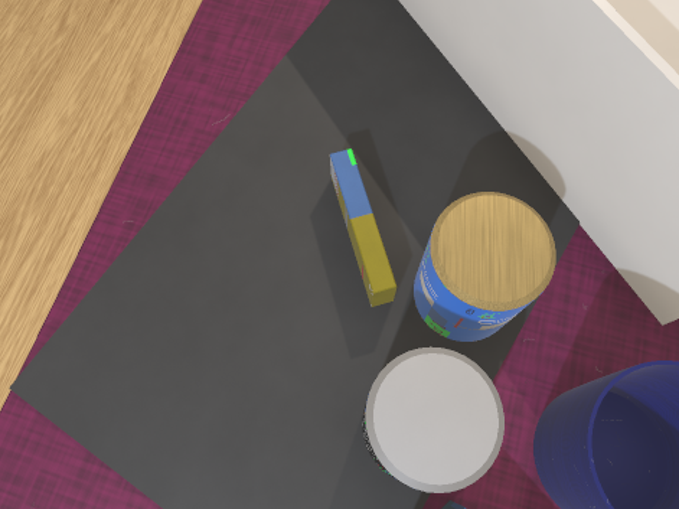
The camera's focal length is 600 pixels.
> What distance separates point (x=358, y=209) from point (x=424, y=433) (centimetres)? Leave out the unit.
17.1
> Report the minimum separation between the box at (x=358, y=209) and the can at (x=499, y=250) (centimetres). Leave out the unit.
1.5
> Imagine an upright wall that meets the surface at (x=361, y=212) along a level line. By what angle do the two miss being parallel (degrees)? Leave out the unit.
90
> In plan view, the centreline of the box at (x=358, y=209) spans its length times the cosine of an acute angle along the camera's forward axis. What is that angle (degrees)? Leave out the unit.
12
